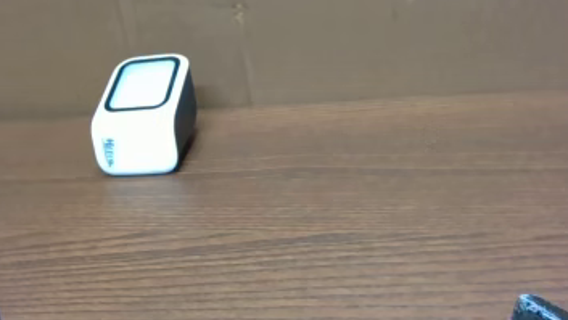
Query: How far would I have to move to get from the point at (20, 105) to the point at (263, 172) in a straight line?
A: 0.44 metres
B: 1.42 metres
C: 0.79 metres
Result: A
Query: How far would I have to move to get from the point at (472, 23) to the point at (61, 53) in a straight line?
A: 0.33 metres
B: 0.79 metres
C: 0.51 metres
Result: C
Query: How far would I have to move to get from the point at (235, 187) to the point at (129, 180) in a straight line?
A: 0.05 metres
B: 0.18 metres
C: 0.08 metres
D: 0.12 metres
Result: D
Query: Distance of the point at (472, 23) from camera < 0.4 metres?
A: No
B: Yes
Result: A
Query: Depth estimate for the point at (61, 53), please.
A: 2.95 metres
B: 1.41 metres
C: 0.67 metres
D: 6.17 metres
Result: C
